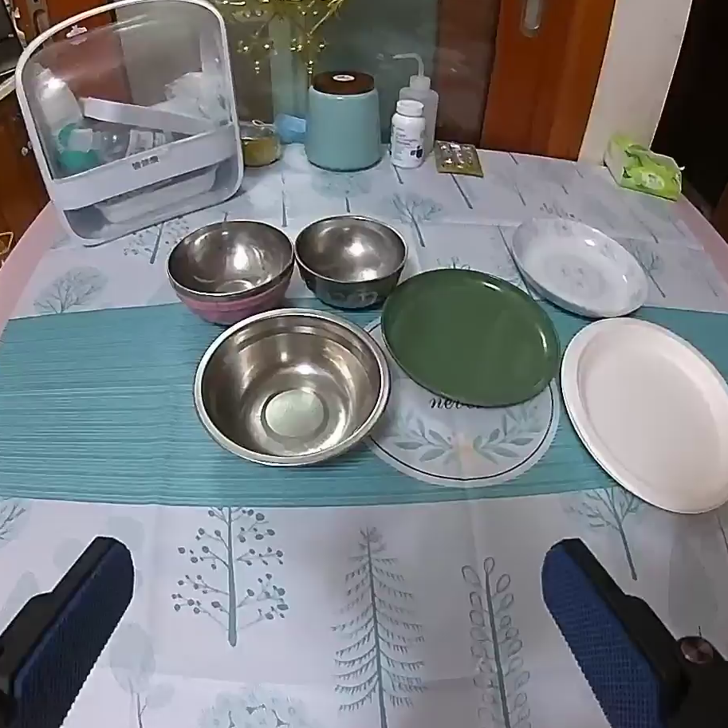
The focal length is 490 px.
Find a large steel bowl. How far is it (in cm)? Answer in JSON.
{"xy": [293, 387], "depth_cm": 42.4}
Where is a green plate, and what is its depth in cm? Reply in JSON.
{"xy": [470, 336], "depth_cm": 45.6}
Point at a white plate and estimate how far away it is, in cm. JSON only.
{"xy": [652, 408], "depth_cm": 41.2}
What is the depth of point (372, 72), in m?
0.64
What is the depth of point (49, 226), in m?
0.61
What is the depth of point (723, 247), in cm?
59.9
